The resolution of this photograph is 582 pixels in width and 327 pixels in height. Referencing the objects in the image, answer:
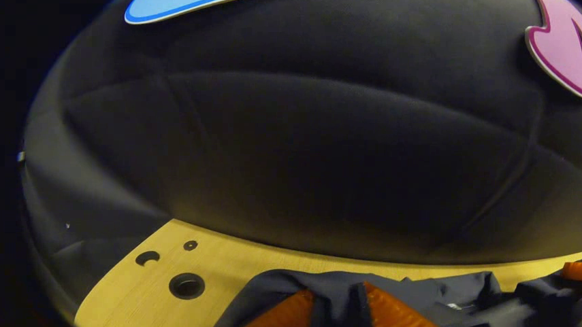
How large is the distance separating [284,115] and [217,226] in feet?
0.72

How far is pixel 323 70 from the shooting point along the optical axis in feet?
0.42

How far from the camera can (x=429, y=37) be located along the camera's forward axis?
3.66 inches

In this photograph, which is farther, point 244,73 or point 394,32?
point 244,73

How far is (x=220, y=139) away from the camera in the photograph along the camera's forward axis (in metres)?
0.19

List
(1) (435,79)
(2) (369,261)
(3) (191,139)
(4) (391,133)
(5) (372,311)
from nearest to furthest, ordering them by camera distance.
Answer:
(5) (372,311)
(1) (435,79)
(4) (391,133)
(3) (191,139)
(2) (369,261)

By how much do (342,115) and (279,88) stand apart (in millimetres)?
48

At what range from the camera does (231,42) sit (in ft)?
0.42

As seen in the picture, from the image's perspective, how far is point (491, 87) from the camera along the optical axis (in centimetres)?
9.2

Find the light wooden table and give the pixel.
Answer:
(131, 319)

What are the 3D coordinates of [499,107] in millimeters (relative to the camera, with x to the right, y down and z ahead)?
(141, -53, 96)

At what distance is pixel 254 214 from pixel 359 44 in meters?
0.21

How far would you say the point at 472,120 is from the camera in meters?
0.11

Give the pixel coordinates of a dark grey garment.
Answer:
(523, 319)

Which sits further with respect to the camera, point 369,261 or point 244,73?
point 369,261

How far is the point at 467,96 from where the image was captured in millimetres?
104

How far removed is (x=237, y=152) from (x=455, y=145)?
17.7cm

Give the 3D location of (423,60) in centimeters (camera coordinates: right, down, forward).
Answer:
(7.5, -7.7, 10.3)

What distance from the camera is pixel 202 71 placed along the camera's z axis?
0.15 meters
